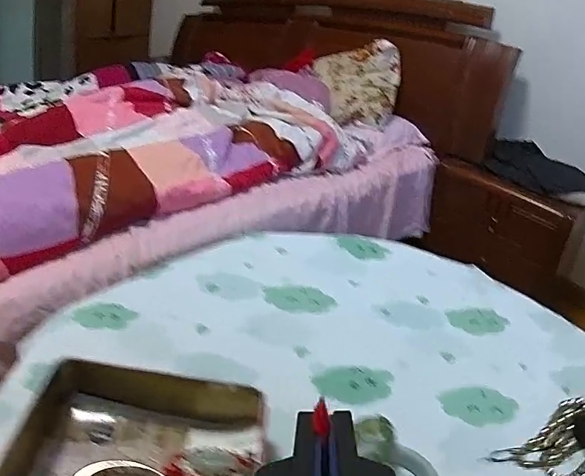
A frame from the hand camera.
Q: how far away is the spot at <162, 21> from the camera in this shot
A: 3.10 m
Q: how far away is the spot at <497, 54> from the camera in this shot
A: 1.46 m
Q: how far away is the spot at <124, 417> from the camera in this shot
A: 0.29 m
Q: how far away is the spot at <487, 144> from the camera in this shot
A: 1.54 m
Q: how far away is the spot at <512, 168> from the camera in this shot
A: 1.46 m
